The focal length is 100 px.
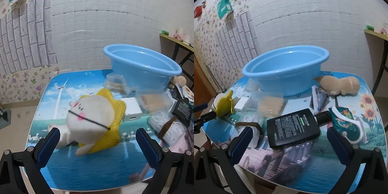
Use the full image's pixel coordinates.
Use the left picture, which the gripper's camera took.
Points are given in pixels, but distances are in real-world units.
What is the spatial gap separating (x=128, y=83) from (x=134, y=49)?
0.677 ft

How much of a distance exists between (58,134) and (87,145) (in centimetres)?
4.3

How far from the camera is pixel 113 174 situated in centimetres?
10.9

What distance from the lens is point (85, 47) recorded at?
2.129 feet

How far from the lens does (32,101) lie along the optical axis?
0.900 metres

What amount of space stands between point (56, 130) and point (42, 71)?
79.5 centimetres

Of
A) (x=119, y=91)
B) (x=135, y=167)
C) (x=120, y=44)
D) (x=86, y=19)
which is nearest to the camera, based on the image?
(x=135, y=167)

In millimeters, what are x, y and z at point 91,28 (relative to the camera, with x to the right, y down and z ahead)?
(-40, -484, 556)

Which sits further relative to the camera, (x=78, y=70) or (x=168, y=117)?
(x=78, y=70)

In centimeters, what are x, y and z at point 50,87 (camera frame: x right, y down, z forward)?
(-14.7, -3.1, 27.9)

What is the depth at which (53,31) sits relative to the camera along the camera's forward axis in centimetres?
51.6

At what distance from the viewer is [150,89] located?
21.9 cm

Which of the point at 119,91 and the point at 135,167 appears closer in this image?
the point at 135,167

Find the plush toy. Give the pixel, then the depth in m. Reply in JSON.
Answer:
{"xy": [90, 118], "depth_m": 0.122}

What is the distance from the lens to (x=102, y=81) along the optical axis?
29.6 cm

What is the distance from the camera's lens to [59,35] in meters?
0.551

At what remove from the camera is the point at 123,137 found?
0.512 ft

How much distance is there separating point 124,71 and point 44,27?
0.671m
